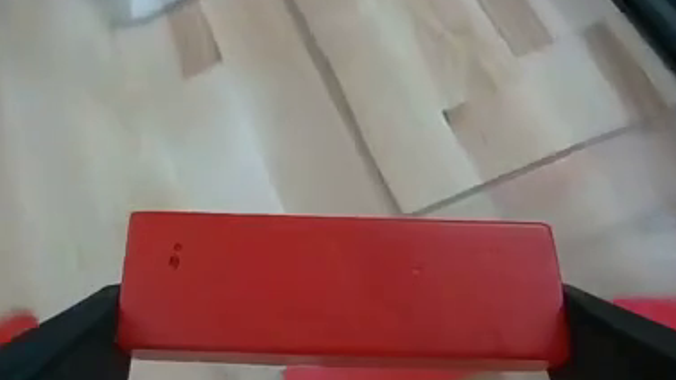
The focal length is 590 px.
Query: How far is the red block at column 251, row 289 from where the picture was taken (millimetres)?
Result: approximately 96 mm
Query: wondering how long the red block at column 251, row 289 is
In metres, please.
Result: approximately 0.073 m
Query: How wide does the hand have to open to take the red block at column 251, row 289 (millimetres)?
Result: approximately 24 mm
